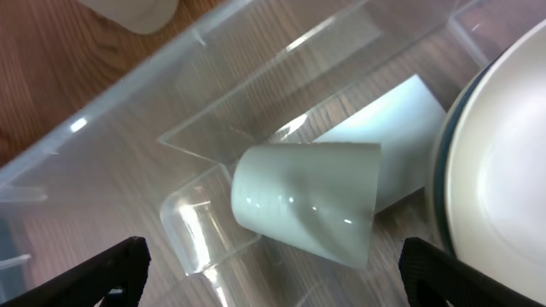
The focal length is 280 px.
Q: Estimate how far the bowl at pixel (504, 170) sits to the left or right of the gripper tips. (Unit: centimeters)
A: right by 14.8
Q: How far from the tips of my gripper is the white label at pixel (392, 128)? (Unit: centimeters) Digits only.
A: 15.8
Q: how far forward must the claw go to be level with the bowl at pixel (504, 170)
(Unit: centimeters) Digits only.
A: 8.3
